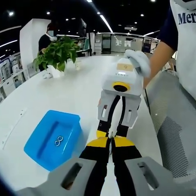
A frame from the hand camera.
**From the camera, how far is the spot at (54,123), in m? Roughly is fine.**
0.27 m

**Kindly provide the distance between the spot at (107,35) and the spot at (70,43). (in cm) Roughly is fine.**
606 cm

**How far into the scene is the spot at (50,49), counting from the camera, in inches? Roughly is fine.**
19 in

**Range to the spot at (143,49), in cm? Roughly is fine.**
468 cm

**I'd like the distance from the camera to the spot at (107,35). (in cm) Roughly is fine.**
498 cm

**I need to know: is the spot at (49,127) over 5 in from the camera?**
yes

